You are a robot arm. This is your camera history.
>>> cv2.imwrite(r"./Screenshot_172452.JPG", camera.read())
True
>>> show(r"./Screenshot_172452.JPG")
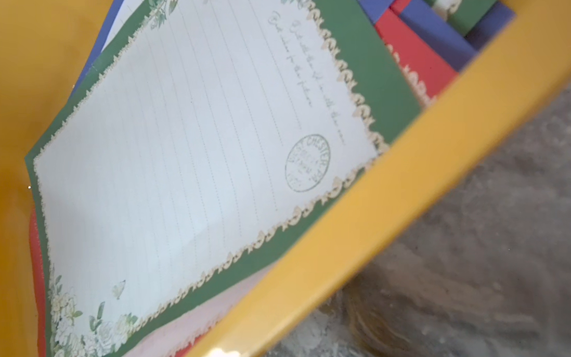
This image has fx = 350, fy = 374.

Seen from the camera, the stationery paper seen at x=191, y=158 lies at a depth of 14.7 centimetres.
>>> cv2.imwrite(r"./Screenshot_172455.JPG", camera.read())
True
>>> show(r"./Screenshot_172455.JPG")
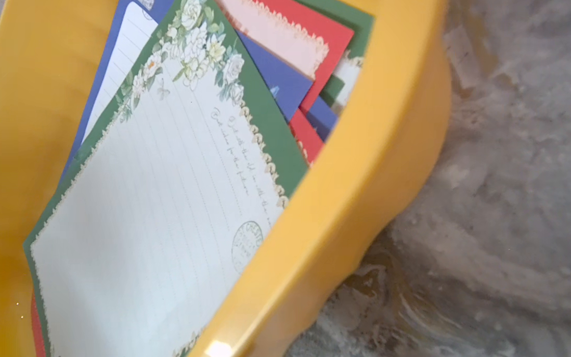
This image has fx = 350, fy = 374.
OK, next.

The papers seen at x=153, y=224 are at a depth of 17.9 centimetres.
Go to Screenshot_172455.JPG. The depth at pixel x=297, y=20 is 14.0 centimetres.
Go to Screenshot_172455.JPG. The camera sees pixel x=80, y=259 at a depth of 22.5 centimetres.
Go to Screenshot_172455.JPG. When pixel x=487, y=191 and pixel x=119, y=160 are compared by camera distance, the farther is pixel x=119, y=160.
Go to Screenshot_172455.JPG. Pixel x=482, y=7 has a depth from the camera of 11.1 centimetres.
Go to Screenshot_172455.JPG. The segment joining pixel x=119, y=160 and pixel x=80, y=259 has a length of 7.1 centimetres.
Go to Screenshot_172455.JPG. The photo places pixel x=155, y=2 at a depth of 21.0 centimetres.
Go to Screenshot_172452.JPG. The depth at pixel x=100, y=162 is 19.2 centimetres.
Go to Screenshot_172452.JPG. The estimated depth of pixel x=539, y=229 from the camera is 9.3 centimetres.
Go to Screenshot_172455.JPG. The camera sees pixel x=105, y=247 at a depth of 20.7 centimetres.
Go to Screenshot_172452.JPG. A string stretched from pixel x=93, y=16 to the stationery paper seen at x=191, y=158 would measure 15.1 centimetres.
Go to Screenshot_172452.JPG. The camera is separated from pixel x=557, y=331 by 8.7 centimetres.
